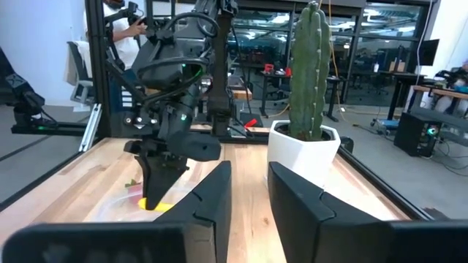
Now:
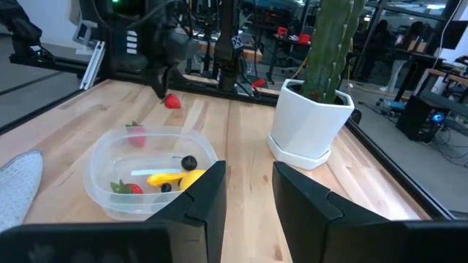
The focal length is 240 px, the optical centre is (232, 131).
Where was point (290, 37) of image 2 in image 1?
[277, 72]
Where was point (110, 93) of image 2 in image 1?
[109, 151]
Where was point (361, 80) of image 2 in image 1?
[352, 103]
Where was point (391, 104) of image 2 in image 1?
[385, 123]
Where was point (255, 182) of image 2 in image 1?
[256, 226]
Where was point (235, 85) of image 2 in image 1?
[227, 129]
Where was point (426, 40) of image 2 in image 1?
[404, 60]
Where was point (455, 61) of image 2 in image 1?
[436, 75]
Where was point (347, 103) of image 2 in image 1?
[333, 137]
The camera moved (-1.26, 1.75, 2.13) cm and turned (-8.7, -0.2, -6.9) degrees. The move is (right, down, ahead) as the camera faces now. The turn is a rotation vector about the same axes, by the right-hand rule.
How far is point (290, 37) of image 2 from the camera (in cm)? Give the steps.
In image 1: (277, 72)
Lens distortion: small
Corrected for the turn = (277, 72) rotated by (8.7, 0.2, 6.9) degrees = (289, 38)
Shift in x = 289 − 290 = -1 px, too small to triangulate
Depth ≈ 392.4 cm
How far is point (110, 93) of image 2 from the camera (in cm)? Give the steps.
In image 1: (109, 151)
Lens distortion: small
Corrected for the turn = (109, 151) rotated by (8.7, 0.2, 6.9) degrees = (110, 100)
Shift in y = 100 − 93 = 7 px, too small to triangulate
Depth ≈ 62.4 cm
